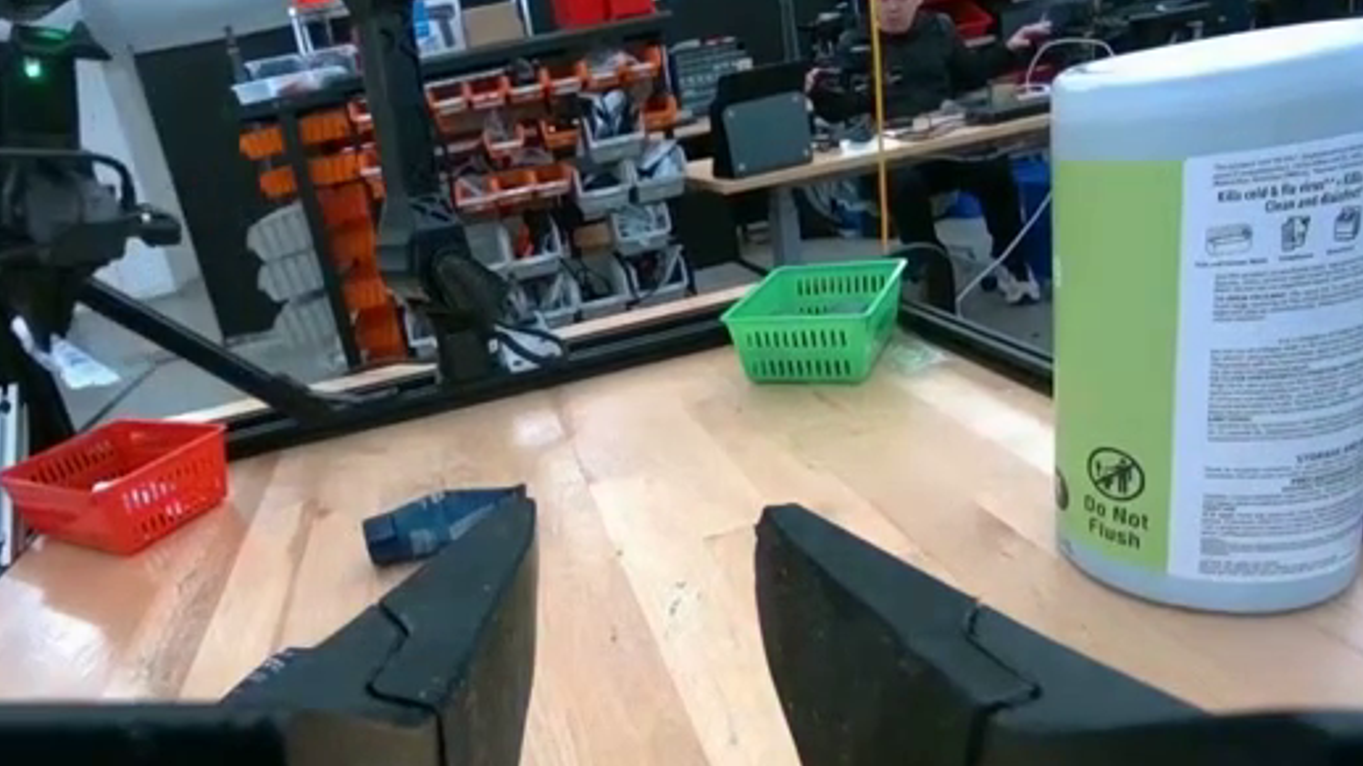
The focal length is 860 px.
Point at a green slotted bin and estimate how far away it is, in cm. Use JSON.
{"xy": [809, 327], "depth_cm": 63.0}
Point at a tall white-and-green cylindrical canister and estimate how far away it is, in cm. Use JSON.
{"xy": [1224, 135], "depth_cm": 28.1}
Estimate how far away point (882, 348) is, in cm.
68.6
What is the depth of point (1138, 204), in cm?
30.4
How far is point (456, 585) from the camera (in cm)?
7.9
